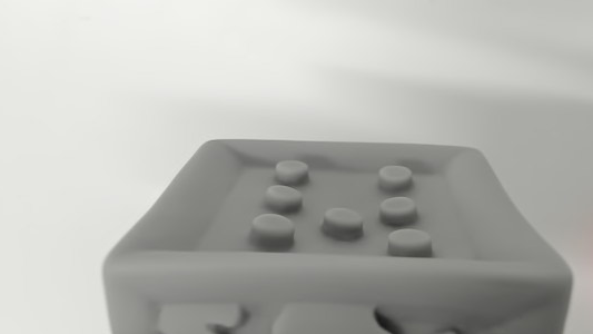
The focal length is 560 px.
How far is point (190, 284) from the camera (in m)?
0.070
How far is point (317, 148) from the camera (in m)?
0.106
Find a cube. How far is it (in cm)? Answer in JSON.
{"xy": [338, 284], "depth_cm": 7.0}
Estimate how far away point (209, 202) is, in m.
0.088
